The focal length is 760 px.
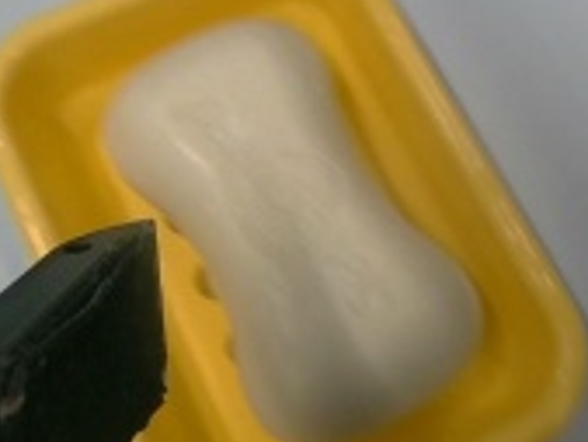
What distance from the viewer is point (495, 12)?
0.681ft

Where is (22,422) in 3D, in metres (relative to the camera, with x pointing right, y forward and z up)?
(-0.023, 0.068, -0.017)

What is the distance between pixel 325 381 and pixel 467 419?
0.107 feet

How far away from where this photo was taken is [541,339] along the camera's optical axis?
0.150 meters

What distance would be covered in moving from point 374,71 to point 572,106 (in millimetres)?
61

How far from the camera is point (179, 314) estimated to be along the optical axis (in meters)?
0.177

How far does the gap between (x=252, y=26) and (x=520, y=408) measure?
98mm

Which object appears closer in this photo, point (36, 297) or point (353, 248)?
point (36, 297)

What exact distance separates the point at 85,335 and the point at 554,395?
10.0 cm

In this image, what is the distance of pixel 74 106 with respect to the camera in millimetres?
187

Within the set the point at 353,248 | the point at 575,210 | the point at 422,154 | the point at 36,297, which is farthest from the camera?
the point at 575,210

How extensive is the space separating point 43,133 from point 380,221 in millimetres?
81

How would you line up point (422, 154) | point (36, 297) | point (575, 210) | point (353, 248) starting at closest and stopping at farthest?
point (36, 297), point (353, 248), point (422, 154), point (575, 210)

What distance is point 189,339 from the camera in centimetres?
17.6

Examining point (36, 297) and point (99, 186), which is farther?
point (99, 186)

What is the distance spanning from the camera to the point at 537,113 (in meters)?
0.199

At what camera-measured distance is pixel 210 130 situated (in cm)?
15.5

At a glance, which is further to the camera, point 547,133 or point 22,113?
point 547,133

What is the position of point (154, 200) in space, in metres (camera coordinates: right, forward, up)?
(-0.029, 0.164, 0.004)

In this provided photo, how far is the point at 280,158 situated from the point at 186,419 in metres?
0.060

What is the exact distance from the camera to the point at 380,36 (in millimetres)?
169

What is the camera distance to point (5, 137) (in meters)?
0.168

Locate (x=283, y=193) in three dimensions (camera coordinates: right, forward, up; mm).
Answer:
(-2, 151, 5)
